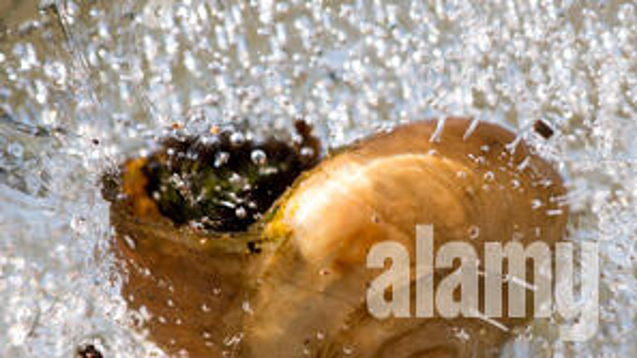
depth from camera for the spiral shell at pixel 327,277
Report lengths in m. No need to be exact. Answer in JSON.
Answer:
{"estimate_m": 0.05}
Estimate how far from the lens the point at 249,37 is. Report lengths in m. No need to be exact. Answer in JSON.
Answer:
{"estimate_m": 0.06}
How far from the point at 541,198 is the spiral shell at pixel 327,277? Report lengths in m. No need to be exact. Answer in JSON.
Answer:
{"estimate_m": 0.01}
